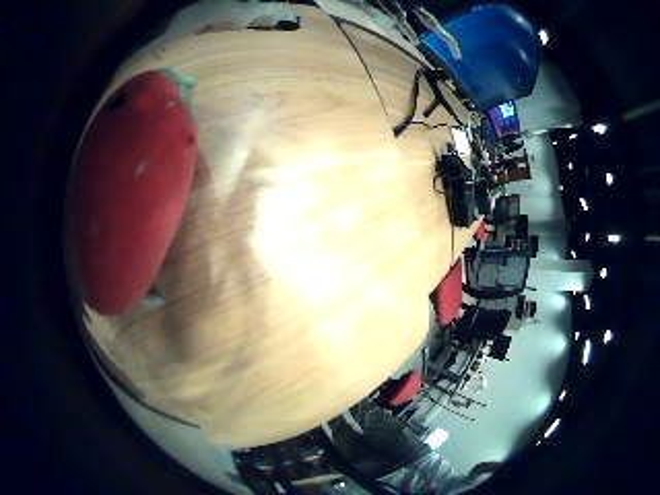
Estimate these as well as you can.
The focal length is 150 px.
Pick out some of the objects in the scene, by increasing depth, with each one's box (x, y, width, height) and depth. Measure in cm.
red chair: [431, 258, 31, 68]; 83.2 cm
red chair: [474, 221, 17, 20]; 140.8 cm

